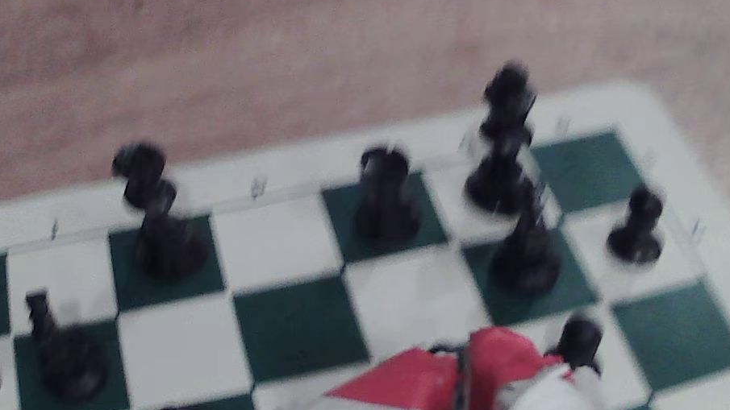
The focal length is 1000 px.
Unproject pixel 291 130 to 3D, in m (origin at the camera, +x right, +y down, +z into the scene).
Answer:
(-0.026, -0.027, 0.354)

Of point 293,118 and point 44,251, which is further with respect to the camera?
point 293,118

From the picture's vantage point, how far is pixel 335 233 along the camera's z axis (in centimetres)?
32.3

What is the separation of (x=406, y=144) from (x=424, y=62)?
0.144 feet

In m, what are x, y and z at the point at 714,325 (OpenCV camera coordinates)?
(0.109, 0.039, 0.295)

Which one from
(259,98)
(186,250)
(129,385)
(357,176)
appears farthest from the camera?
(259,98)

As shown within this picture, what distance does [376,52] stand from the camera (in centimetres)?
38.1

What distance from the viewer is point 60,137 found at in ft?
1.166

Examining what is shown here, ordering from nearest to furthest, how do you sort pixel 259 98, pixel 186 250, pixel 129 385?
1. pixel 129 385
2. pixel 186 250
3. pixel 259 98

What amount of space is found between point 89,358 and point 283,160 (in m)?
0.100

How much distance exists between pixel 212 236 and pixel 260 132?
0.050m

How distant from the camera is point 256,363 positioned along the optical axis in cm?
29.2

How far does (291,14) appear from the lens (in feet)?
1.303

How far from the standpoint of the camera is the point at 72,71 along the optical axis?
1.242ft

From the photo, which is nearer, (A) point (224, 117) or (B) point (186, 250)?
(B) point (186, 250)

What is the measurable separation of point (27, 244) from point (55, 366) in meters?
0.065

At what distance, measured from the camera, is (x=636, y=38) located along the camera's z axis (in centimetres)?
38.4

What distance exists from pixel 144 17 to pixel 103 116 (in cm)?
5.9

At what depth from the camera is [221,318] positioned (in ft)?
0.991

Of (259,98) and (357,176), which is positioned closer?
(357,176)

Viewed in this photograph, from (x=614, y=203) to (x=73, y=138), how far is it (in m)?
0.195

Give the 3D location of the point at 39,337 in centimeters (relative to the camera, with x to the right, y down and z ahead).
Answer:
(-9.0, 3.7, 26.1)

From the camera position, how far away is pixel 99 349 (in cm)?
29.3
